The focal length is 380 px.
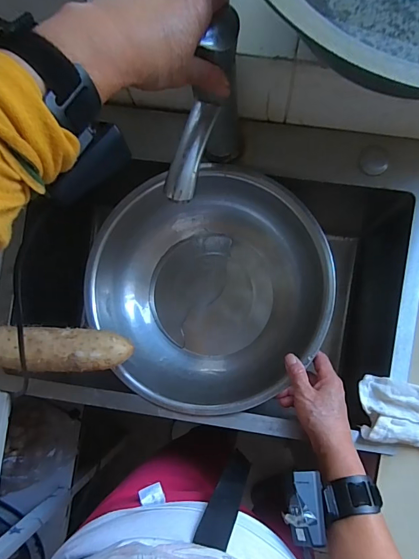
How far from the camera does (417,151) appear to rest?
1.678 feet

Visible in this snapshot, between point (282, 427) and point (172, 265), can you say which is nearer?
point (282, 427)

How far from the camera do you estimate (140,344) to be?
0.55 m

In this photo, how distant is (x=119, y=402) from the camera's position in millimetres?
488

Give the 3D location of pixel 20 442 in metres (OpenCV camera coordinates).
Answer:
(-0.386, 0.335, 0.757)

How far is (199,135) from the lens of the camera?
404 mm

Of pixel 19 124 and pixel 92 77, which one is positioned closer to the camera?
pixel 19 124

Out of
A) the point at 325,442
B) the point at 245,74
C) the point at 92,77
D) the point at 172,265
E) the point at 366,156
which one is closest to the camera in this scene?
the point at 92,77

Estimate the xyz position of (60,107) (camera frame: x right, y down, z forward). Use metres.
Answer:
(-0.086, -0.097, 0.242)

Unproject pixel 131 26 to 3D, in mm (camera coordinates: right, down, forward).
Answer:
(-50, -161, 277)

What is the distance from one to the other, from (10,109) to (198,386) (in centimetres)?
39.0

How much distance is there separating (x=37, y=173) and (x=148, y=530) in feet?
1.03

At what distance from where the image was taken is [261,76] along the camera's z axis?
0.45 metres

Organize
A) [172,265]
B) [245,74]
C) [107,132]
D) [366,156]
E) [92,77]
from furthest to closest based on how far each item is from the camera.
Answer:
1. [172,265]
2. [366,156]
3. [245,74]
4. [107,132]
5. [92,77]

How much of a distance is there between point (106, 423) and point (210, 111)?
105.9 centimetres

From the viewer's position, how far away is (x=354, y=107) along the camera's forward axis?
1.571 feet

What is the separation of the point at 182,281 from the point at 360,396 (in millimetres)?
298

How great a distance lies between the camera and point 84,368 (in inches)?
17.95

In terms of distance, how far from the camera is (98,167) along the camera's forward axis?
302 millimetres

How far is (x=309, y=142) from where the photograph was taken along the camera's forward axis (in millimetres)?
523

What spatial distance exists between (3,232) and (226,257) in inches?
14.98

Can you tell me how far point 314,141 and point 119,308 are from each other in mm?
342
